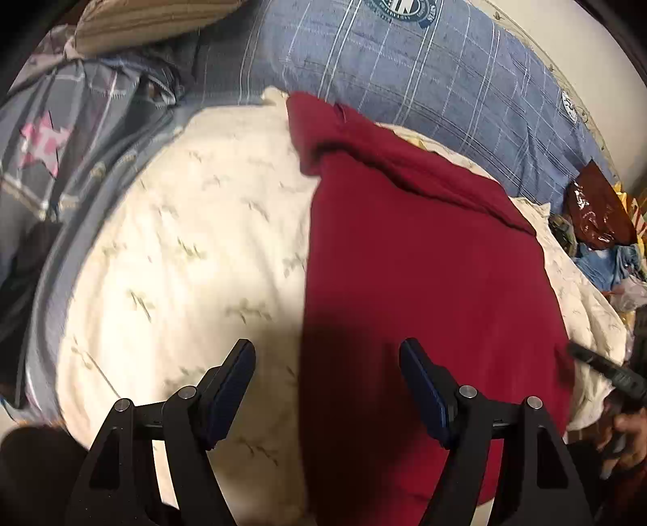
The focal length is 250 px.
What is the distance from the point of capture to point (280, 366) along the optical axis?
13.4 centimetres

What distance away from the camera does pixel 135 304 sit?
0.399ft

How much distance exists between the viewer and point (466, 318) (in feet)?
0.604

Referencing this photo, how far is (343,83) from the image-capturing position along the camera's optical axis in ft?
1.208

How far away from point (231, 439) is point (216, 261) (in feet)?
0.358

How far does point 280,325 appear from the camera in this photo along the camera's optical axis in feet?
0.474

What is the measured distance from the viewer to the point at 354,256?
7.07 inches

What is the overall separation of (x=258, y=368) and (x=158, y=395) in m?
0.061

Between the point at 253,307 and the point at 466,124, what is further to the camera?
the point at 466,124

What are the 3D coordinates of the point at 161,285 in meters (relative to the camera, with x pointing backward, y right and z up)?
(-0.133, -0.104, -0.007)

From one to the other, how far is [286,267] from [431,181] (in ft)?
0.772

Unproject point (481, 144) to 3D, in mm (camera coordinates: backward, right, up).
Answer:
(-442, 363, 306)

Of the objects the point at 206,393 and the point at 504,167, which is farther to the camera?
the point at 504,167

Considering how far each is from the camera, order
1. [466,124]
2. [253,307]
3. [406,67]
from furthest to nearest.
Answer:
[466,124]
[406,67]
[253,307]

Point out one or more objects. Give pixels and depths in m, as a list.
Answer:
- red garment (424, 263): 0.204 m
- cream quilt (182, 250): 0.150 m
- blue plaid cover (404, 73): 0.360 m

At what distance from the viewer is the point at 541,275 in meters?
0.269

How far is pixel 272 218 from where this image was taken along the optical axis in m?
0.184

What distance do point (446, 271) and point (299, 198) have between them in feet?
0.479
